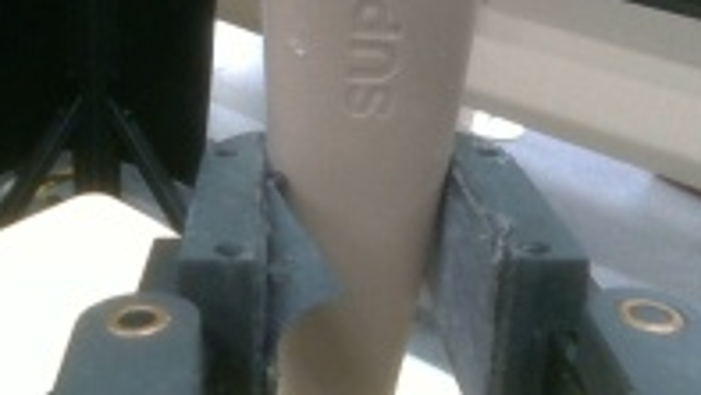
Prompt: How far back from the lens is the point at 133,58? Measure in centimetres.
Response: 151.3

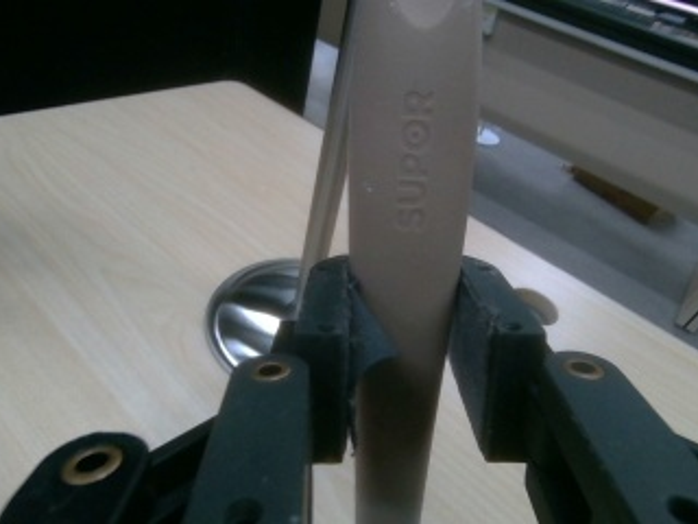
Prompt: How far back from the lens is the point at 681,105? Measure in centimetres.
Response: 132.3

